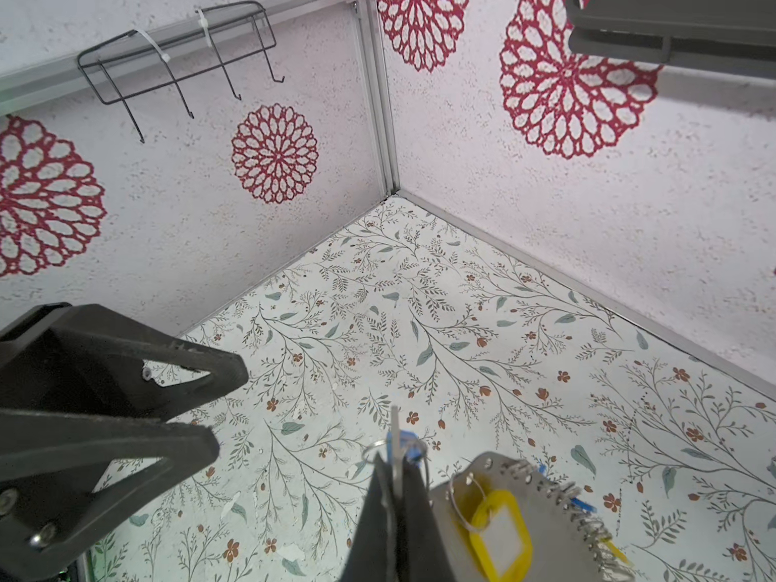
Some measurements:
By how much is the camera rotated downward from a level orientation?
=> Approximately 47°
